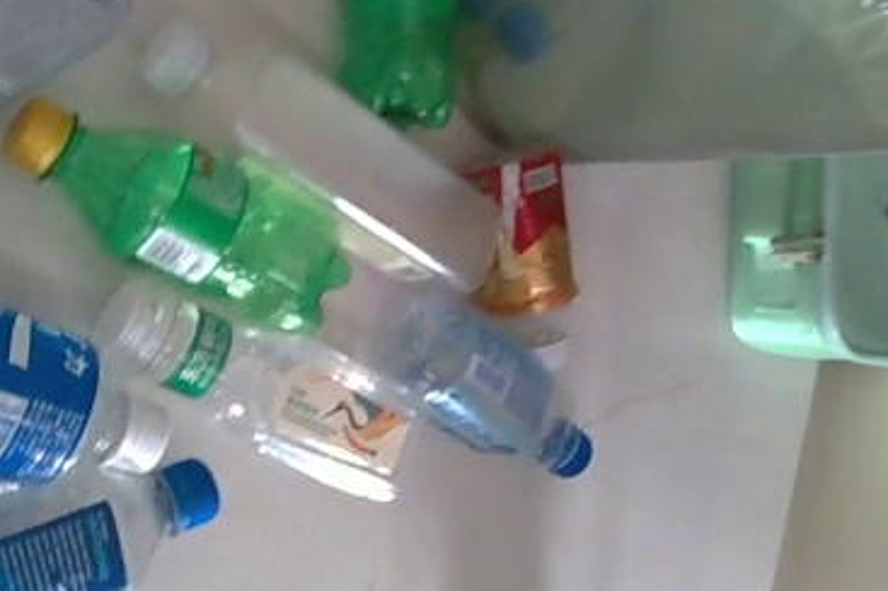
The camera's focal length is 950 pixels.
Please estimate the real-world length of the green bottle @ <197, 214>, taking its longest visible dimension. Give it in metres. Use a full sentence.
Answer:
Measured along its longest side, the green bottle @ <197, 214> is about 0.160 metres.
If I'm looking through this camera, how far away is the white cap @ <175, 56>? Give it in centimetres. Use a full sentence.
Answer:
The white cap @ <175, 56> is at a depth of 41.5 centimetres.
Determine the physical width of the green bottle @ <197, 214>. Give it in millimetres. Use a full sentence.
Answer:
The real width of the green bottle @ <197, 214> is roughly 54 millimetres.
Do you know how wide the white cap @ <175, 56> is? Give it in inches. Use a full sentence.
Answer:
Width-wise, the white cap @ <175, 56> comes in at 1.1 inches.
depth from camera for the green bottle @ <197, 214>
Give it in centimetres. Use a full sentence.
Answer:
Along the camera's viewing axis, the green bottle @ <197, 214> is 39.9 centimetres out.
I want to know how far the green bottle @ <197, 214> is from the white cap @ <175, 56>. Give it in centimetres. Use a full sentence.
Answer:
The actual distance between the green bottle @ <197, 214> and the white cap @ <175, 56> is close to 7.3 centimetres.
